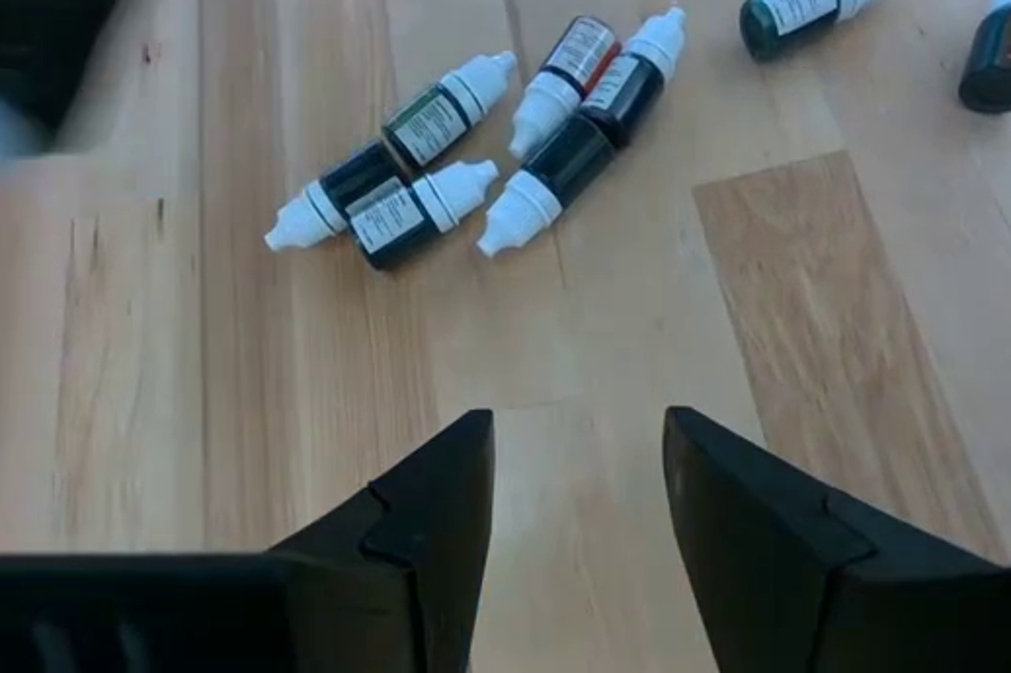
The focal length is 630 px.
The white cap at pixel column 524, row 213 won't move. To reach it, does the small vial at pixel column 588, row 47 go up or down in the image?

down

At a 3 cm opening, is the white cap at pixel column 524, row 213 too wide for the gripper fingers?

no

